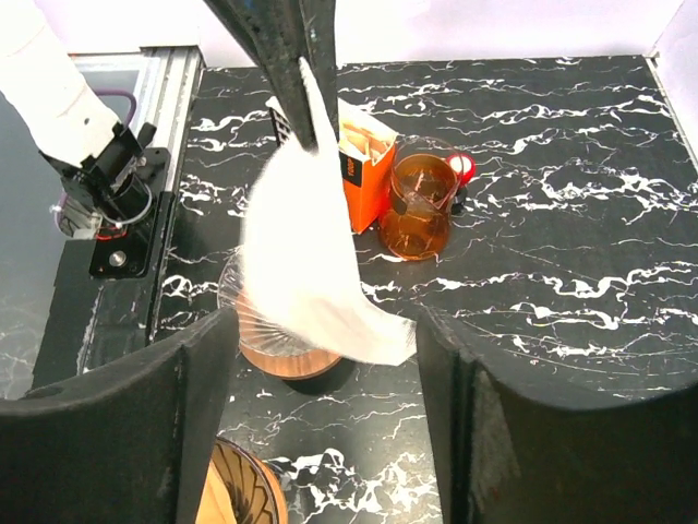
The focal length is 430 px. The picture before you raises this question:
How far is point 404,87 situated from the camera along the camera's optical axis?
65.0cm

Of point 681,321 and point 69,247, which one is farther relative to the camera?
point 69,247

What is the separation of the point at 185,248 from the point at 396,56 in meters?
0.441

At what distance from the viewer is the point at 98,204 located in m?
0.491

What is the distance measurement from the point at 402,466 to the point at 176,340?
38.0cm

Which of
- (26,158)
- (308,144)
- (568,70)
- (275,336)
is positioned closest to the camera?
(308,144)

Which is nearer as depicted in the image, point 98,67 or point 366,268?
point 366,268

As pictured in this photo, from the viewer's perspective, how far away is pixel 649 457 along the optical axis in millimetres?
44

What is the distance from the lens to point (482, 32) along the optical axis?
0.665m

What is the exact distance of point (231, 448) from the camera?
25.1cm

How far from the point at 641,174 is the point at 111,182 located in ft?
2.176

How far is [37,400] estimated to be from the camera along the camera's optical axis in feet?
0.214

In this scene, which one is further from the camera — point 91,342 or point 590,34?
point 590,34

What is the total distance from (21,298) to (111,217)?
0.474ft

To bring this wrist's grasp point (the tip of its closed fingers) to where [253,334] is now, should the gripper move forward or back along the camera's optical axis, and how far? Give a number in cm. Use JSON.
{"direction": "forward", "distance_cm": 18.5}

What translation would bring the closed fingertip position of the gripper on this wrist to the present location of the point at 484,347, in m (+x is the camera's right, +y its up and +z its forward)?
(0.041, -0.003, -0.046)

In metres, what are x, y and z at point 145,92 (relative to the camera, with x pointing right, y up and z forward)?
(-0.317, 0.269, 0.659)

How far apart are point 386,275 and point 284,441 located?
21.6 cm

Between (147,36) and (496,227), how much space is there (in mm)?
612

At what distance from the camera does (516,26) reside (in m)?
0.656

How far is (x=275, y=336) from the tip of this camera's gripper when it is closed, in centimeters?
19.7

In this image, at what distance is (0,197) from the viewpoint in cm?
58.1

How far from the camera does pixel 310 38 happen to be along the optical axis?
11.0cm

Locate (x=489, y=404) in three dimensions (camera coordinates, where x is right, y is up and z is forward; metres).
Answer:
(0.026, -0.026, 0.079)

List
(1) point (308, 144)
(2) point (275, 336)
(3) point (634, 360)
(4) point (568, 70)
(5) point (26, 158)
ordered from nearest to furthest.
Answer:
(1) point (308, 144), (2) point (275, 336), (3) point (634, 360), (5) point (26, 158), (4) point (568, 70)

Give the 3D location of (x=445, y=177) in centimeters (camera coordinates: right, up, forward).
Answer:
(10.4, 9.6, 46.5)

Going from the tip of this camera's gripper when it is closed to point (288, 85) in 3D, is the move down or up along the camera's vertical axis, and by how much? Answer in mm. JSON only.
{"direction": "up", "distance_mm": 67}
